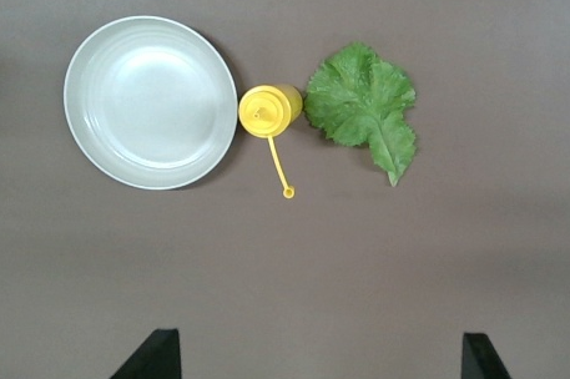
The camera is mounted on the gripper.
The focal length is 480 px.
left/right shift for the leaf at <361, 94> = 1.9 centimeters to the right.
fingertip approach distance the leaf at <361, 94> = 41.5 centimeters.
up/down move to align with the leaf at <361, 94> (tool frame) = 9.8 centimeters up.
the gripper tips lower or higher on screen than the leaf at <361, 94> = Lower.
